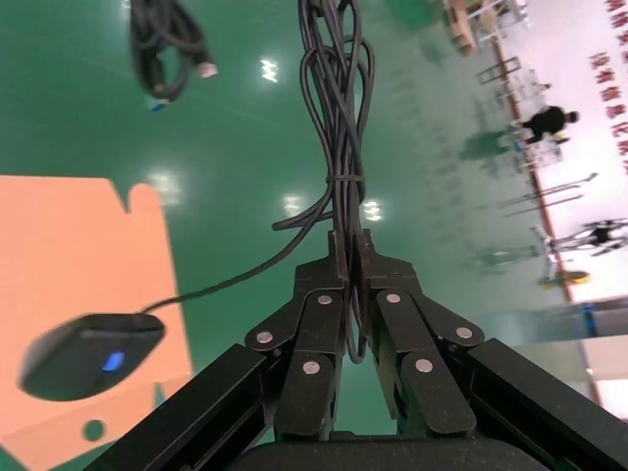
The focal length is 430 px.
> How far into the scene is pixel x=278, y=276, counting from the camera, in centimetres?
Pixel x=278, y=276 sits about 77.9 cm away.
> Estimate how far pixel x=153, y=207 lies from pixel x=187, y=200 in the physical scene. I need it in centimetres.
Straight line: 7.7 cm.
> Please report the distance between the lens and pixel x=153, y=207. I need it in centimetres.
That's 61.6 cm.
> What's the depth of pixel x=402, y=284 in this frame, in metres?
Close to 0.121 m.
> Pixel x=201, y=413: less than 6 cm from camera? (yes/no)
no
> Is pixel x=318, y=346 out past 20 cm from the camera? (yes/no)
no
